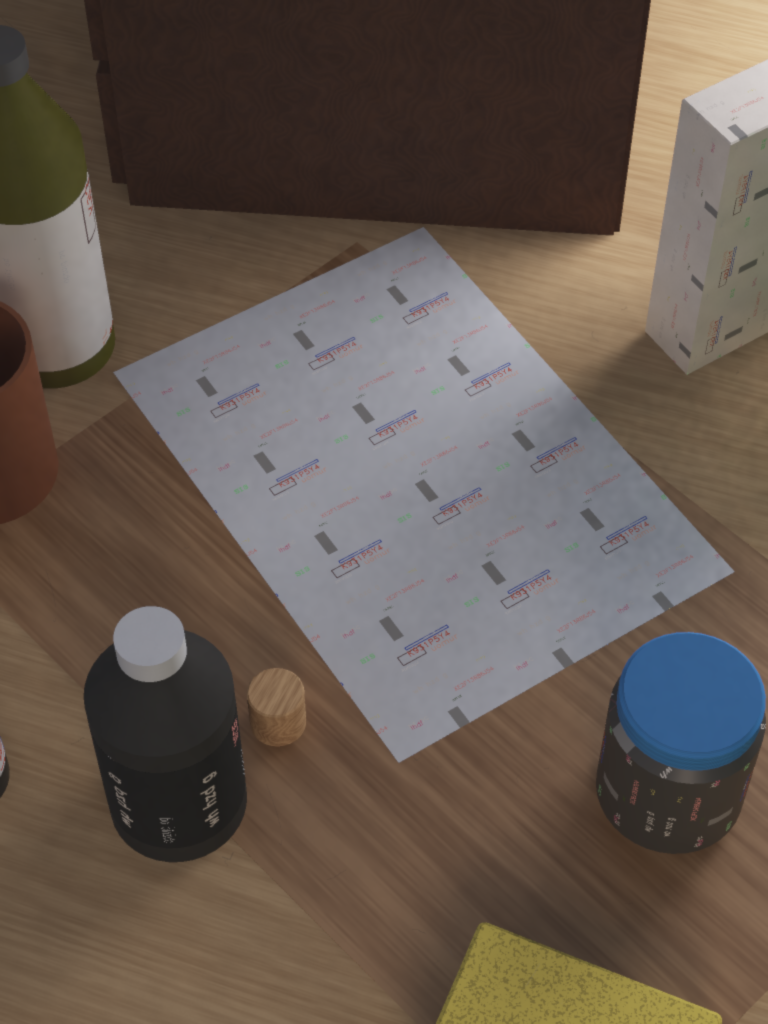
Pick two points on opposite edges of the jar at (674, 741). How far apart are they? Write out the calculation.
True span: about 6.8 cm
Edges: (605, 724), (755, 761)
Span in the image = sqrt((755 - 605)^2 + (761 - 724)^2) = 154 px
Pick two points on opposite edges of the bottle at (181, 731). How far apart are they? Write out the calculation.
True span: about 6.5 cm
Edges: (93, 744), (238, 723)
Span in the image = sqrt((238 - 93)^2 + (744 - 723)^2) = 147 px
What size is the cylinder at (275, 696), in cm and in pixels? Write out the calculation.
True span: about 3.8 cm
Edges: (274, 668), (279, 745)
Span in the image = sqrt((279 - 274)^2 + (745 - 668)^2) = 77 px
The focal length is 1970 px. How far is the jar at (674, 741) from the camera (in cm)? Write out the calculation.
Distance from the camera = focal length * true span / span in the image = 1970 * 6.8 / 154 = 87.0 cm
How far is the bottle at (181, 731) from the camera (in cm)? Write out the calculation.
Distance from the camera = focal length * true span / span in the image = 1970 * 6.5 / 147 = 87.1 cm
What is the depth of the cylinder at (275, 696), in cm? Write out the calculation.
Distance from the camera = focal length * true span / span in the image = 1970 * 3.8 / 77 = 97.2 cm
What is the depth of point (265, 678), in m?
0.964
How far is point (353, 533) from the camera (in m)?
1.051
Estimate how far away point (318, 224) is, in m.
1.186
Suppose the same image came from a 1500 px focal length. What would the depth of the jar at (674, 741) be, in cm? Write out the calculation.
Distance from the camera = focal length * true span / span in the image = 1500 * 6.8 / 154 = 66.2 cm
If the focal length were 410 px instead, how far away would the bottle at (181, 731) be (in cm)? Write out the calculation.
Distance from the camera = focal length * true span / span in the image = 410 * 6.5 / 147 = 18.1 cm
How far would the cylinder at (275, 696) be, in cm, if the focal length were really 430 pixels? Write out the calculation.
Distance from the camera = focal length * true span / span in the image = 430 * 3.8 / 77 = 21.2 cm
